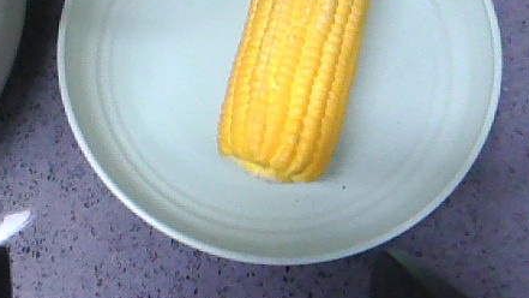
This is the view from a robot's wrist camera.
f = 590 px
Across and up/down, how far is the green plate from where the TCP is pointing (centimetres)? Answer in a sentence.

The offset is 1.8 cm to the left and 3.0 cm up.

Left/right offset of the corn @ 282,119 with respect to the end effector (centimetres)? Tell me briefly.

For the corn @ 282,119: 3.6 cm to the right.

What's the along-axis gap between the gripper tips and the corn @ 282,119 (centimetres)? Answer in a sentence.

The corn @ 282,119 is 12.3 cm ahead.

How far must the end effector move forward until its tips are level with the green plate (centimetres)? Tell me briefly.

Close to 19.7 cm.

